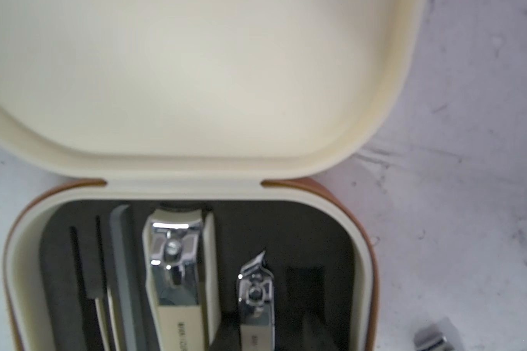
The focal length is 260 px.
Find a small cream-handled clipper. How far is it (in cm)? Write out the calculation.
Pixel: (254, 278)
Edge pixels: (239, 324), (274, 324)
Size in the image = 274 - 239 = 35 px
True size ~ 1.1 cm
Distance = focal length * true size / size in the image = 260 * 1.1 / 35 = 8.2 cm
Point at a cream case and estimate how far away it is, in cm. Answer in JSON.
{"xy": [172, 77], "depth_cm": 6.1}
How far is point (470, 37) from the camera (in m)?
0.080
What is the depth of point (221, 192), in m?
0.071
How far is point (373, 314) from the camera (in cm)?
8.0
